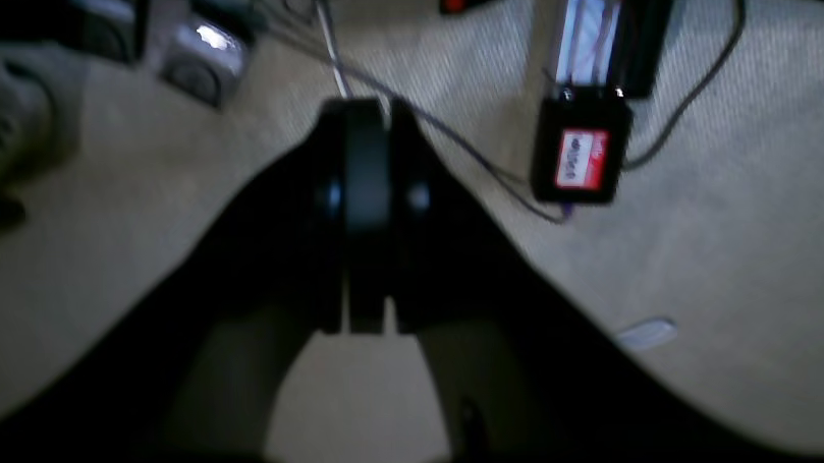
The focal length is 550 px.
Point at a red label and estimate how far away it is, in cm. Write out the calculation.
Location: (582, 150)
Endpoints: (576, 189), (586, 130)
Size in the image = sqrt((586 - 576)^2 + (189 - 130)^2) = 60 px
Real size: about 6.9 cm
Distance from the camera = focal length * real size / size in the image = 550 * 6.9 / 60 = 63.2 cm
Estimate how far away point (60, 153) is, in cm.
83.8
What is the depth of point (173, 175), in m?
0.843
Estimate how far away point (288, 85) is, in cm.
74.4
